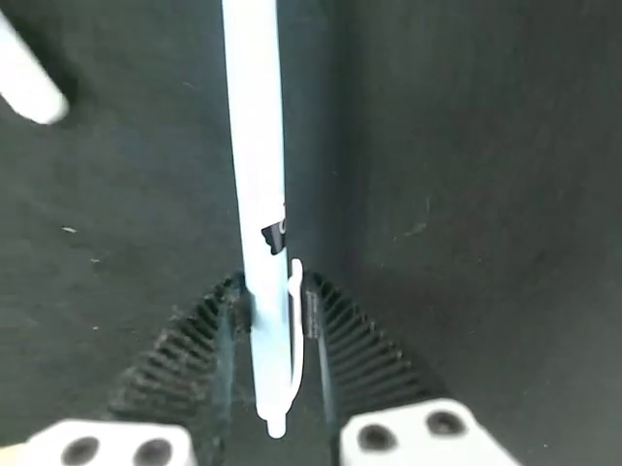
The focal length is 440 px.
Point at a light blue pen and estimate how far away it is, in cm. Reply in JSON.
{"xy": [251, 29], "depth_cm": 9.8}
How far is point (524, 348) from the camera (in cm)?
18.3
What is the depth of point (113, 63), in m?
0.13
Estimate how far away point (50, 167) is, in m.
0.14
